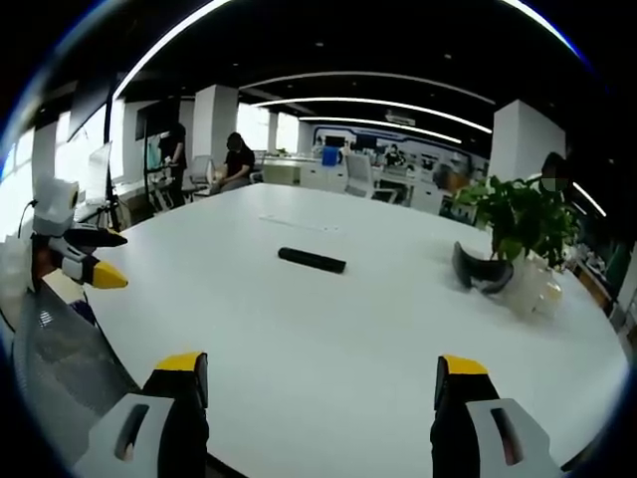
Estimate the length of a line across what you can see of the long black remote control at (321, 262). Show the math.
Physical span ≈ 14.7 cm
Opposite edges: (279, 252), (344, 268)
Apparent span = √((344 − 279)² + (268 − 252)²) = 67 px
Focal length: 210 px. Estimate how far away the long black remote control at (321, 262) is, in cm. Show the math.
Distance from the camera = focal length × physical span ÷ apparent span = 210 × 14.7 ÷ 67 = 46.1 cm
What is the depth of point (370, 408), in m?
0.181
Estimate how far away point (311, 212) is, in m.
0.776
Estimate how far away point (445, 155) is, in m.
4.135
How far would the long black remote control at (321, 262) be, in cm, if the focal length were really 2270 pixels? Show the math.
Distance from the camera = focal length × physical span ÷ apparent span = 2270 × 14.7 ÷ 67 = 498.0 cm
